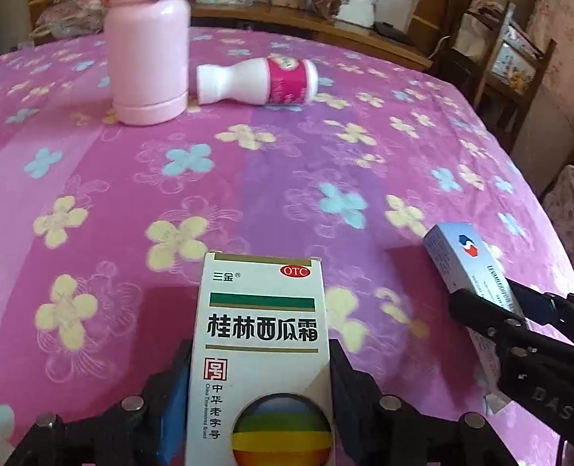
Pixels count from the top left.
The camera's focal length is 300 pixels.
What's the 3D distance pixel (x=10, y=239) to pixel (x=271, y=327), in centimeters? Tell me briefly.
Answer:
About 17.5 cm, straight-line.
What's the depth to pixel (x=10, y=239), in centimeters? Tell me briefly.
Answer:
Close to 13.0 cm.
How far off is pixel (x=384, y=404) from whoever took this picture, in centimeters? Tell me briefly.
Answer:
7.2 cm.
Which is nearer to us in this shot, pixel (x=170, y=68) or pixel (x=370, y=460)? Tell me briefly.
Answer:
Pixel (x=370, y=460), it seems.
farther from camera: pixel (x=271, y=327) than pixel (x=276, y=139)? Write 1 for yes and 0 for no.
Answer:
0
